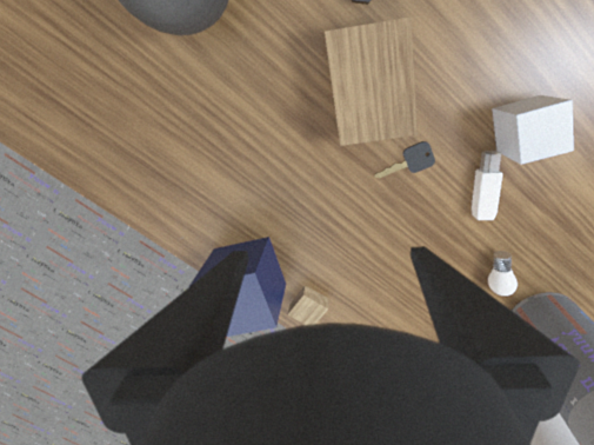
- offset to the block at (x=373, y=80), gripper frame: 30 millimetres to the right; 51 millimetres up; 117 millimetres forward
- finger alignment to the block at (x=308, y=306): 17 millimetres to the left; 147 millimetres down
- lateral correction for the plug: 125 millimetres to the right
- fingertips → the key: 153 millimetres
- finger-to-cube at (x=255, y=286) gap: 138 millimetres
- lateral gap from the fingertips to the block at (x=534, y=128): 137 millimetres to the right
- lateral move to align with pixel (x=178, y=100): 113 millimetres to the left
